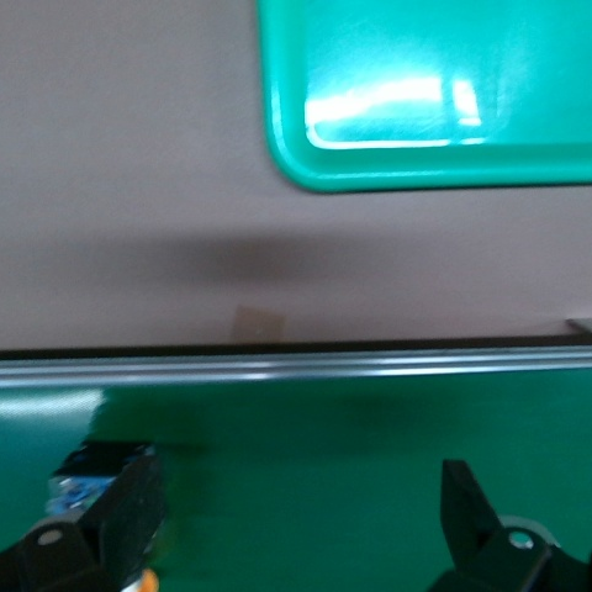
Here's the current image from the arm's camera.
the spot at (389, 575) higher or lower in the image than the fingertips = lower
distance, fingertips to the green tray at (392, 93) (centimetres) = 19.9
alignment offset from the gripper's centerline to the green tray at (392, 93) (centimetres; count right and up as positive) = (4.2, 15.9)
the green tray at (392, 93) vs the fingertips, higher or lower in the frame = higher
